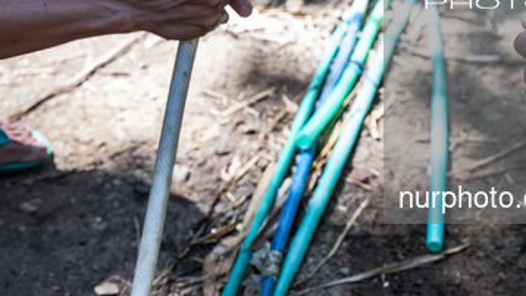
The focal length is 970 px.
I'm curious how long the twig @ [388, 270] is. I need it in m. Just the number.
0.24
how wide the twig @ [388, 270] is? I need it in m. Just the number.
0.01
